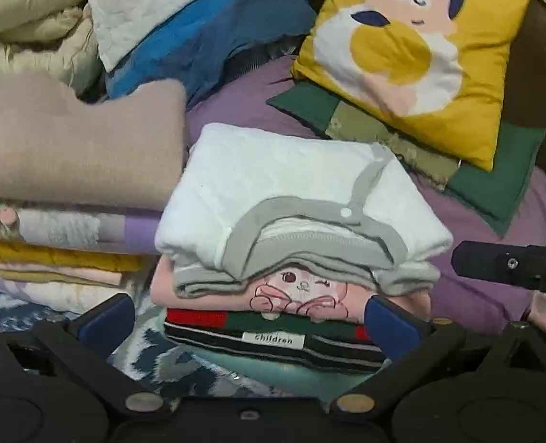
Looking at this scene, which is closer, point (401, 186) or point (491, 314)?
point (401, 186)

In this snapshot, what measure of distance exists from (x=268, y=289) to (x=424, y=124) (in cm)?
38.0

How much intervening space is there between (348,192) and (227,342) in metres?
0.14

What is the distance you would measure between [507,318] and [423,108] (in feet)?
1.01

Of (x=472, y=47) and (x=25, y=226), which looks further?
(x=472, y=47)

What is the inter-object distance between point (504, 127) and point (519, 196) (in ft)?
0.42

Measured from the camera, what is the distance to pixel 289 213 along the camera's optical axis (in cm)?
23.4

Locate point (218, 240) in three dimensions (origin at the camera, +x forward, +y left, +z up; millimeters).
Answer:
(197, 30, -11)

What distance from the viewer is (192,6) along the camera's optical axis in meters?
0.57

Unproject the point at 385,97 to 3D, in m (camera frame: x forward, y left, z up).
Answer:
(0.490, -0.168, 0.182)

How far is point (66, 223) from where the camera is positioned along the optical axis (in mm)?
239

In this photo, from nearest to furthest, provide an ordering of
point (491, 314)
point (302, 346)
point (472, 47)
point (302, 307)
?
point (302, 307)
point (302, 346)
point (491, 314)
point (472, 47)

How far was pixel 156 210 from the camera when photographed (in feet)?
0.82

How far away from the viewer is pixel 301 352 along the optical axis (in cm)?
26.0

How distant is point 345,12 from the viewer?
1.667 ft

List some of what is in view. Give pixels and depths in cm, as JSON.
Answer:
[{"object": "yellow cartoon cushion", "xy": [417, 51], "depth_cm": 46.1}, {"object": "cream jacket", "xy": [8, 27], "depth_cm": 46.2}, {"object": "beige blanket", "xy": [56, 146], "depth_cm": 21.0}, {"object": "blue garment", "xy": [209, 27], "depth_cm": 54.8}]

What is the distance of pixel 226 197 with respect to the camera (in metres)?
0.22

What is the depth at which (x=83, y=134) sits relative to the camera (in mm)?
228
